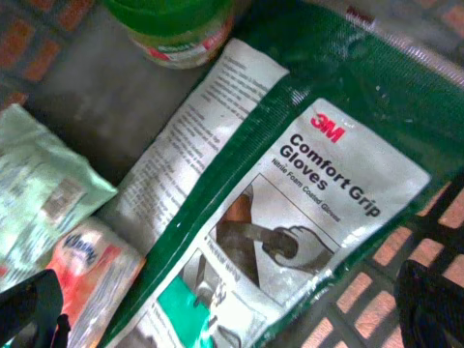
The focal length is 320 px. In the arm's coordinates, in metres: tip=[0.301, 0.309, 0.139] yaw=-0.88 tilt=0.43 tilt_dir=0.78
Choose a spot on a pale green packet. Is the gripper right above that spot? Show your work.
Pale green packet: pixel (34, 189)
Where the gripper would land: (223, 237)
Offset right in the image ≈ -0.111 m
Offset up in the image ≈ 0.021 m
Image right, in the arm's axes = (cos(yaw), sin(yaw)) = (cos(-0.88), sin(-0.88)) = (0.637, -0.771)
Image up, in the arm's axes = (-sin(yaw), cos(yaw)) = (0.771, 0.637)
Move = offset right · image right + offset up · image up = -0.111 · (0.637, -0.771) + 0.021 · (0.771, 0.637) = (-0.055, 0.099) m
Goal = tip + move = (0.301, 0.309) + (-0.055, 0.099) = (0.246, 0.408) m
Distance to move = √((-0.055)² + 0.099²) = 0.113 m
Lined up (within 0.02 m)? 0.113 ≥ 0.02, so no
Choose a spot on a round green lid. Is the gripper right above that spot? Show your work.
Round green lid: pixel (155, 17)
Where the gripper would land: (223, 237)
Offset right in the image ≈ -0.029 m
Offset up in the image ≈ 0.098 m
Image right, in the arm's axes = (cos(yaw), sin(yaw)) = (cos(-0.88), sin(-0.88)) = (0.637, -0.771)
Image up, in the arm's axes = (-sin(yaw), cos(yaw)) = (0.771, 0.637)
Move = offset right · image right + offset up · image up = -0.029 · (0.637, -0.771) + 0.098 · (0.771, 0.637) = (0.057, 0.085) m
Goal = tip + move = (0.301, 0.309) + (0.057, 0.085) = (0.358, 0.394) m
Distance to move = √(0.057² + 0.085²) = 0.102 m
Lined up (within 0.02 m)? 0.102 ≥ 0.02, so no
